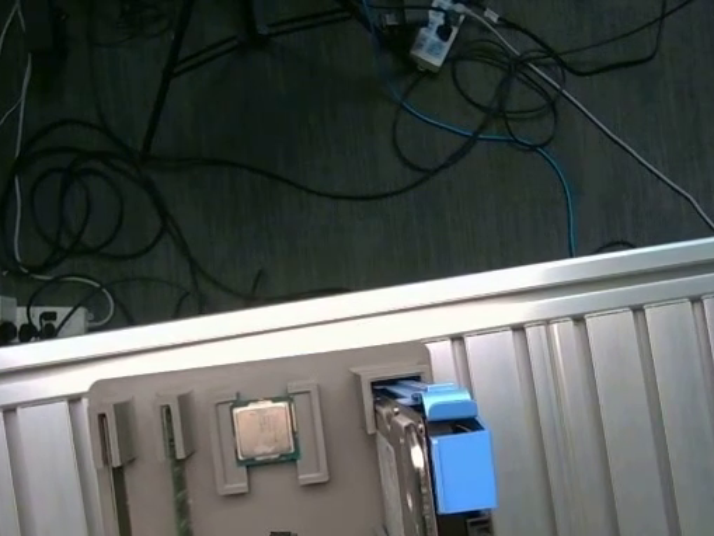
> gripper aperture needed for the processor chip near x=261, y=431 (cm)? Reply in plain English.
The physical width of the processor chip near x=261, y=431 comes out to 3.5 centimeters.
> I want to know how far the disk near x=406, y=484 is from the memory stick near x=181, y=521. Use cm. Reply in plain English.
Measured in 3D, the distance from the disk near x=406, y=484 to the memory stick near x=181, y=521 is 15.8 centimeters.
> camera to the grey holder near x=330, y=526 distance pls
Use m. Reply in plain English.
The camera sees the grey holder near x=330, y=526 at a depth of 0.330 meters.
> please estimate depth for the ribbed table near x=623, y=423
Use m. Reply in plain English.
Seen from the camera, the ribbed table near x=623, y=423 lies at a depth of 0.346 meters.
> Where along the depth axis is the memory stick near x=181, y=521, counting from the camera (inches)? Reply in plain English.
Along the camera's viewing axis, the memory stick near x=181, y=521 is 12.1 inches out.
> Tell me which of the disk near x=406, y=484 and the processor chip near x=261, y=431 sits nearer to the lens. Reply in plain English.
Between the processor chip near x=261, y=431 and the disk near x=406, y=484, the nearer to the camera turns out to be the disk.
